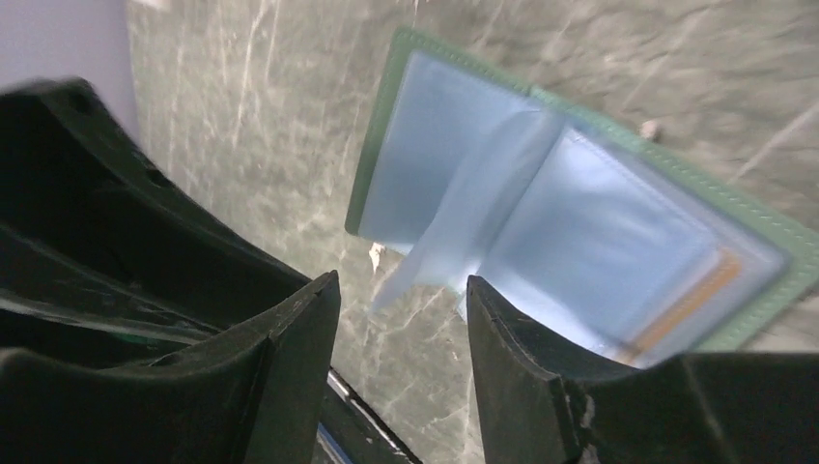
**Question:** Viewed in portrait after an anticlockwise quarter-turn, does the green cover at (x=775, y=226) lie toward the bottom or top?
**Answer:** top

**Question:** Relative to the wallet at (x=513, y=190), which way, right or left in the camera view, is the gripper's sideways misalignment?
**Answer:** left

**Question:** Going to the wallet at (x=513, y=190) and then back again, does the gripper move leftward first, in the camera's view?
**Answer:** no

